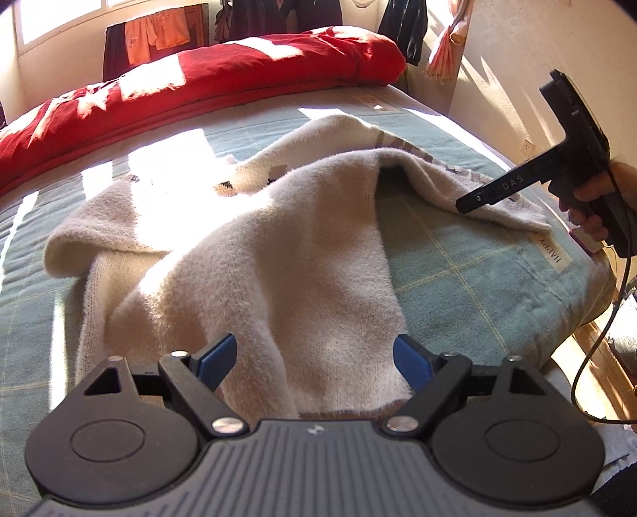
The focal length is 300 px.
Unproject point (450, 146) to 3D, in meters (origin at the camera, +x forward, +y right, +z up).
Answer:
(0.623, 0.322, 0.293)

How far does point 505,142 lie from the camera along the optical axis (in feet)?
4.588

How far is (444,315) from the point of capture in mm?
317

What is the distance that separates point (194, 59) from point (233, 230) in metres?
0.861

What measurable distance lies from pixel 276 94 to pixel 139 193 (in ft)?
2.017

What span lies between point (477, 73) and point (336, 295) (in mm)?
1912

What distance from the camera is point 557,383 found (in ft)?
0.925

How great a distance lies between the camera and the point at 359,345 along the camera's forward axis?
27.7 centimetres

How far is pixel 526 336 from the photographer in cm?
30.4

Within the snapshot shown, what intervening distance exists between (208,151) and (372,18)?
2.475 m

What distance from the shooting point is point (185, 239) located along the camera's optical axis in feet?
1.001

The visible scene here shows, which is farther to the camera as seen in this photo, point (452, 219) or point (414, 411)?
point (452, 219)

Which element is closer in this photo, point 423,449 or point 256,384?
point 423,449

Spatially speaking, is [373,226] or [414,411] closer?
[414,411]

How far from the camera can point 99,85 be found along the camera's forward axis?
726 mm

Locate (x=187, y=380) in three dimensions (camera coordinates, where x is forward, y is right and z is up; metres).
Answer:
(0.079, -0.039, -0.034)

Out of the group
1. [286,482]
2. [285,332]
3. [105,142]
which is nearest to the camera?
[286,482]

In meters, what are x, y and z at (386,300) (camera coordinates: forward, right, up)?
(0.297, 0.071, -0.033)

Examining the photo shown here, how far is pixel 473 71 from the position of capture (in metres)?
1.379

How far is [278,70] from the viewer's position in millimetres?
712

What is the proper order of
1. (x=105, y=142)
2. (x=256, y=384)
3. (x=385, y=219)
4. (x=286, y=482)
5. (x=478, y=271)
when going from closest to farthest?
(x=286, y=482) → (x=256, y=384) → (x=478, y=271) → (x=385, y=219) → (x=105, y=142)

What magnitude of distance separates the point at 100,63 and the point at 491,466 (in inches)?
87.16

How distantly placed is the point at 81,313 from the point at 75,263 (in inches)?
2.52
